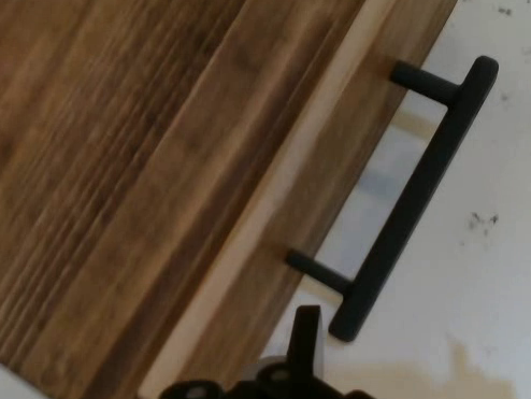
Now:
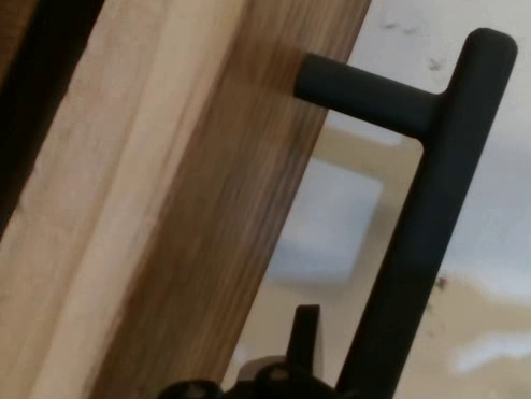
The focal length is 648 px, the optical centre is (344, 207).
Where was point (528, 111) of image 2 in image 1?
out of view
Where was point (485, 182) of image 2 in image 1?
[527, 166]
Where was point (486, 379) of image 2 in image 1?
[514, 274]
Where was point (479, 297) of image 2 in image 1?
[516, 229]
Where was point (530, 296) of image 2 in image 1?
out of view
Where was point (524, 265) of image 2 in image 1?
out of view
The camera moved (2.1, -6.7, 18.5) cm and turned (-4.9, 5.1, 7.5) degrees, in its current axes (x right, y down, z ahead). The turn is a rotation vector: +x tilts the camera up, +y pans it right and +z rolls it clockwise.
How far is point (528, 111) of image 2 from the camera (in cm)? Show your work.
Same point in image 1: out of view, so can't triangulate
Depth ≈ 24.6 cm
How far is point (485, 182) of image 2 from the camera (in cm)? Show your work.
Same point in image 1: (527, 166)
Lens distortion: small
Corrected for the turn = (527, 166) rotated by (4.9, -5.1, -7.5) degrees = (457, 92)
Disparity in y = 92 − 182 = -90 px
Pixels from centre = 92 − 207 = -115 px
Depth = (focal length × move down − pixels from centre × move ahead) / disparity = (648 × (-6.7) − (-115) × 18.5) / (-90) = (-4341.6 − (-2127.5)) / (-90) = -2214.1 / (-90) = 24.6 cm
